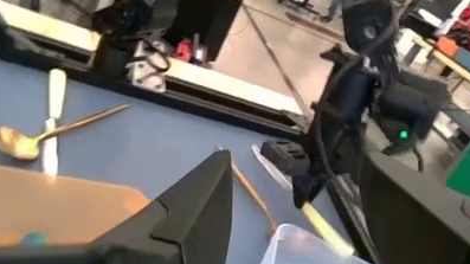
How much approach distance remains between the fingertips and the copper-gold spoon? In metres, please. Digits only.

0.257

how far is the copper-gold spoon off the gripper centerline, left or right? In metres, please.

0.254 left

